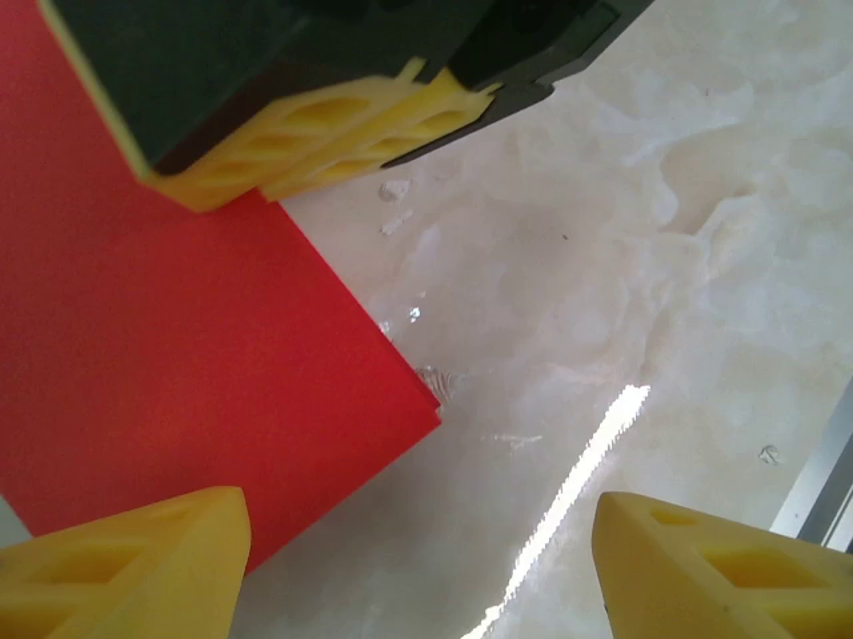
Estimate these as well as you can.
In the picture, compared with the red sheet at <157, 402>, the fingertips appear lower.
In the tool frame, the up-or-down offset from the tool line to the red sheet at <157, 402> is 0.5 centimetres up.
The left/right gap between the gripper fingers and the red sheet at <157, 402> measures 6.0 centimetres to the left.
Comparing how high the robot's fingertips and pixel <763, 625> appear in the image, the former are higher.
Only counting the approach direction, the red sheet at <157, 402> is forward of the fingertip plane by 2.8 centimetres.
